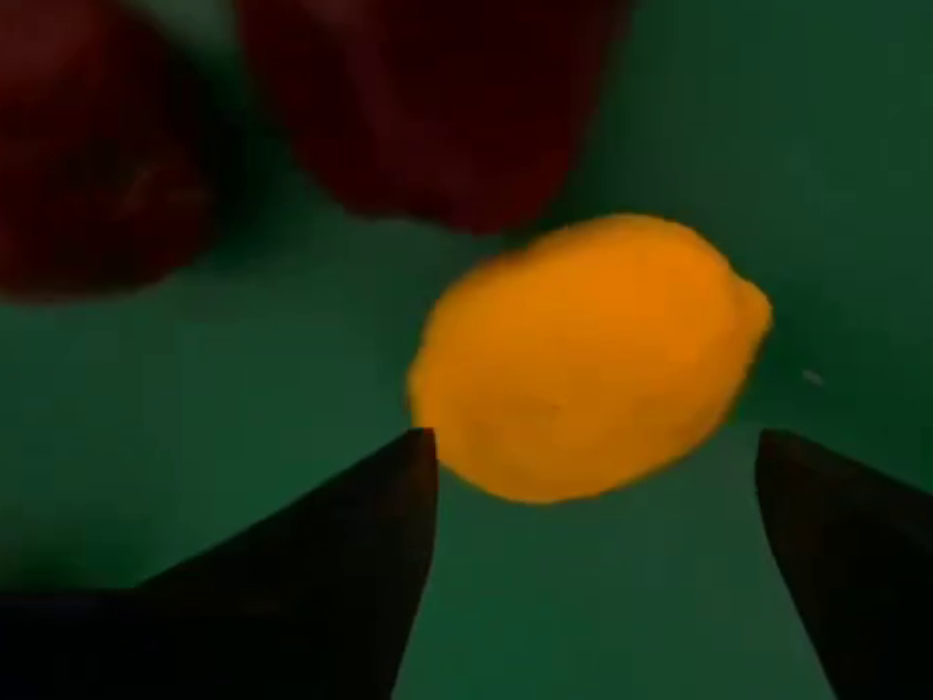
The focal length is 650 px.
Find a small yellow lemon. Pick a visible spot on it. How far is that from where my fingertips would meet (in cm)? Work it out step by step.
Where the fingertips would meet: pixel (604, 452), depth ≈ 10.9 cm
Small yellow lemon: pixel (586, 360), depth ≈ 11.5 cm
Forward = object depth − fingertip depth = 11.5 − 10.9 = 0.6 cm
Right of the fingertips ≈ -0.3 cm
Down from the fingertips ≈ -1.5 cm
Straight-line distance = √(forward² + right² + down²) = √(0.6² + (-0.3)² + (-1.5)²) = 1.6 cm
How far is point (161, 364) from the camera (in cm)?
16.4
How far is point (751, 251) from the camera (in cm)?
14.4
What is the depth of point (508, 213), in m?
0.119
